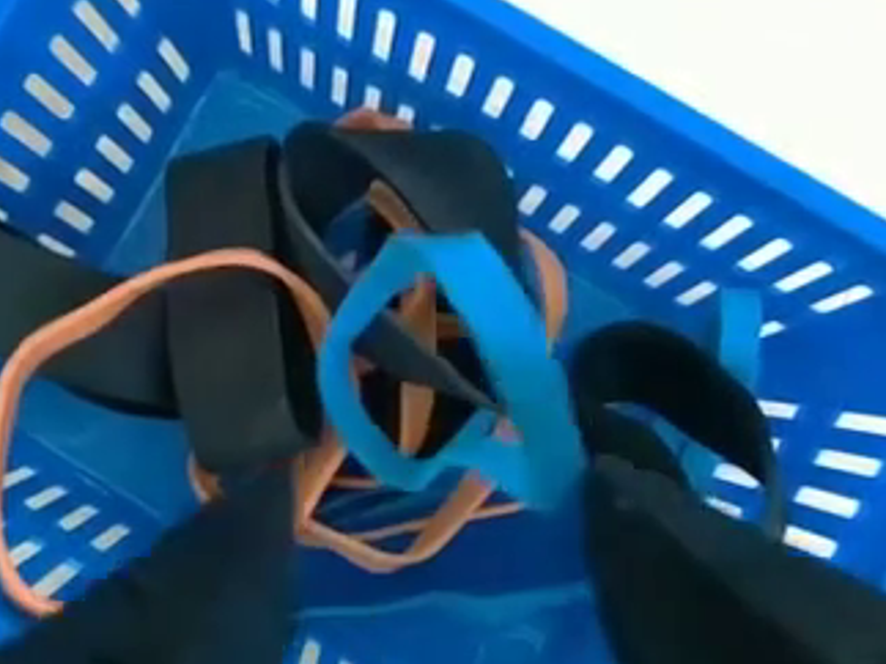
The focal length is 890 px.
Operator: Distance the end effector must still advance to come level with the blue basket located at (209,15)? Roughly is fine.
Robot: Approximately 0.08m.
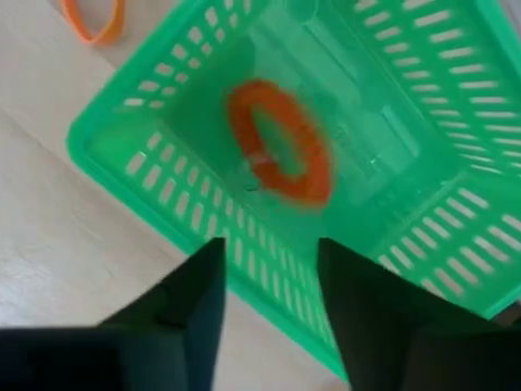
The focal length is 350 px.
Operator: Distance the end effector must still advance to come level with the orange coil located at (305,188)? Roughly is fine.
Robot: Approximately 0.06m.
